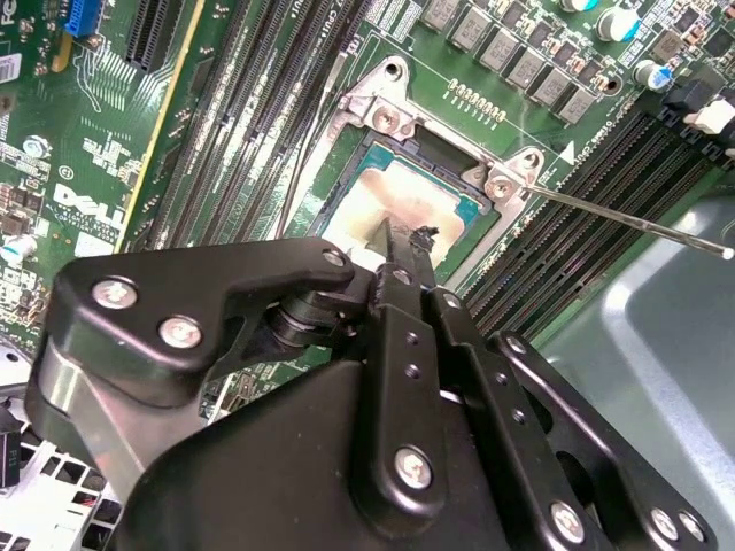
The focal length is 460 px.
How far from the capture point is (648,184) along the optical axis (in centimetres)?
15.6

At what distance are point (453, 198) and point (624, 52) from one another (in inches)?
2.63

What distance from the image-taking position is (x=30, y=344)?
0.21 metres

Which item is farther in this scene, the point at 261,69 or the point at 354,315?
the point at 261,69

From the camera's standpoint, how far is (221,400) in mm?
217

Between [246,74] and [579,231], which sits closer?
[246,74]

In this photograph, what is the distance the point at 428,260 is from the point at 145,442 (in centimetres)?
10.7

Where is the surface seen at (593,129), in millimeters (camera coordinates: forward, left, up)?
(150, -76, 48)

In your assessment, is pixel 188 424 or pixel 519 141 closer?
pixel 188 424

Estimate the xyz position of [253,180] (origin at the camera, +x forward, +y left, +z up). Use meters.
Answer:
(0.160, 0.040, 0.033)

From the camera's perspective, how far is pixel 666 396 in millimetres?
147

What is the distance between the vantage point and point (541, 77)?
5.43 inches

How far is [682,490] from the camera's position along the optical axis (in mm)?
129

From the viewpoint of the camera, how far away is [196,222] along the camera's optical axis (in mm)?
168

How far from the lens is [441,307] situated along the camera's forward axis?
0.412 feet

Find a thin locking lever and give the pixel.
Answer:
(632, 222)

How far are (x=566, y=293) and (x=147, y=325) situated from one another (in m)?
0.17

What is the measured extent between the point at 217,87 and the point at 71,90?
0.159ft
